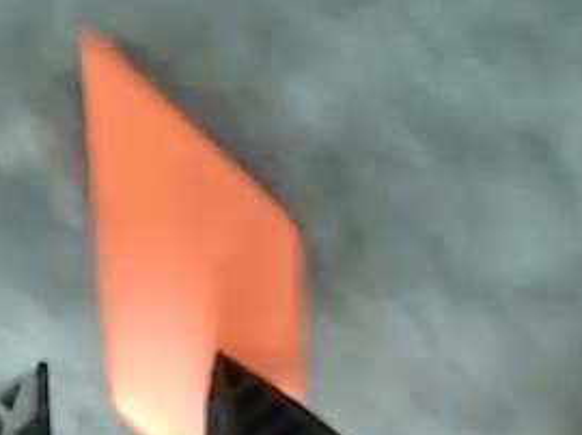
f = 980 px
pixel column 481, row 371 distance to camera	14 cm
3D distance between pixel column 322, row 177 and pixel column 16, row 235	4 cm
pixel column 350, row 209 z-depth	13 cm
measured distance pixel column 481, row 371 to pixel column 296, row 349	3 cm
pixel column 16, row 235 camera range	12 cm
